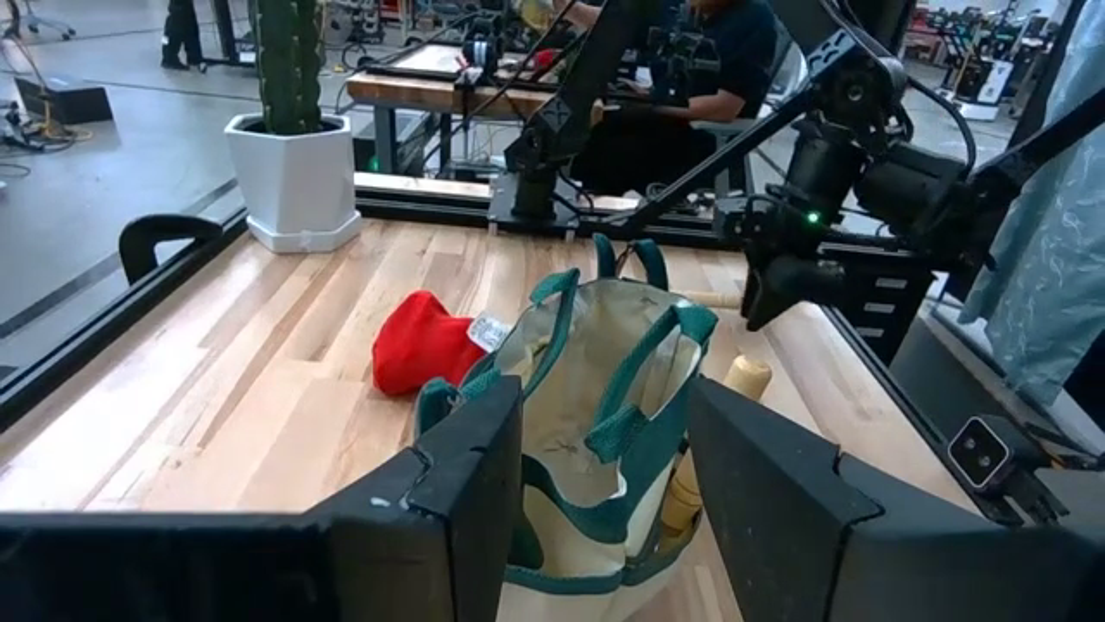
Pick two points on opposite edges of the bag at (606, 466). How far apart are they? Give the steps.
Actual size ≈ 14.1 cm
Endpoints: (502, 344), (680, 553)
Apparent size = √((680 - 502)² + (553 - 344)²) = 275 px
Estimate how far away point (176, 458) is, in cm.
39.0
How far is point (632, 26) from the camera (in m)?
0.616
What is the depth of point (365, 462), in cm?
40.5
